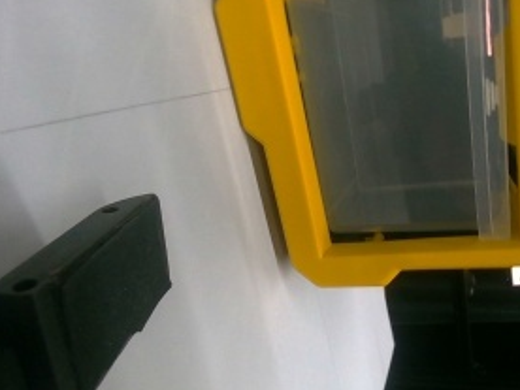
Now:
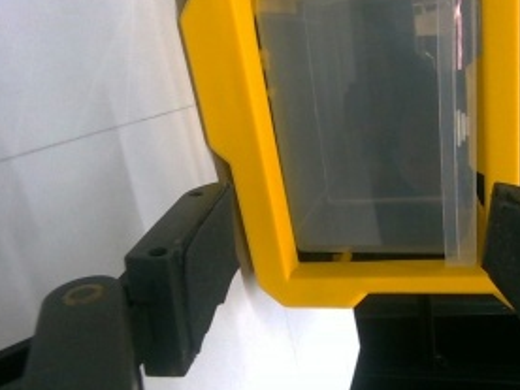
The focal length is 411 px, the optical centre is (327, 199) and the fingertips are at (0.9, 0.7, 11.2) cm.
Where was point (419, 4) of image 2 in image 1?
out of view
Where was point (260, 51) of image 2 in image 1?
[291, 37]
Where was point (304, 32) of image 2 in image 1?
[332, 22]
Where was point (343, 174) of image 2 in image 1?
[374, 157]
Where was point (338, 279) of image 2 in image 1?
[371, 257]
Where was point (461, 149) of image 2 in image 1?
[491, 119]
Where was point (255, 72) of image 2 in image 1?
[286, 56]
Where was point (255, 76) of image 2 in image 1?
[286, 60]
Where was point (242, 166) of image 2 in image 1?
[274, 148]
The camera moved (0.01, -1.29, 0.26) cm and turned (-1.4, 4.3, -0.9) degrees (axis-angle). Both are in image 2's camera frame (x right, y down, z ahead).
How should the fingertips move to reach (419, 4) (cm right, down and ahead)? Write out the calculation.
Match in image 1: out of view, so can't triangulate
Estimated depth ≈ 13.8 cm
Right of the camera = (x - centre x) * depth / focal length = (419 - 327) * 13.8 / 411 = 3.1 cm
Down from the camera = (y - centre y) * depth / focal length = (4 - 199) * 13.8 / 411 = -6.5 cm
Offset = (right, down, depth) - fingertips = (3.1, -6.5, 13.8) - (0.9, 0.7, 11.2) = (2.2, -7.2, 2.6) cm
Between the fingers? no
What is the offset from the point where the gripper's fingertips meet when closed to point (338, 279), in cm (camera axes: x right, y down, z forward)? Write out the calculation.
Match in image 1: (371, 257)
Lens distortion: small
Corrected for the turn = (371, 257) rotated by (1.4, -4.3, 0.9) degrees = (339, 247)
Parallax in y = 247 - 279 = -32 px
Pixels from centre = 247 - 199 = 48 px
Depth = (focal length * move down - pixels from centre * move ahead) / parallax = (411 * (-1.29) - 48 * 0.26) / (-32) = (-530.19 - 12.48) / (-32) = -542.67 / (-32) = 17.0 cm
Right of the camera = (x - centre x) * depth / focal length = (338 - 327) * 17.0 / 411 = 0.5 cm
Down from the camera = (y - centre y) * depth / focal length = (279 - 199) * 17.0 / 411 = 3.3 cm
Offset = (right, down, depth) - fingertips = (0.5, 3.3, 17.0) - (0.9, 0.7, 11.2) = (-0.4, 2.6, 5.8) cm
Between the fingers? no
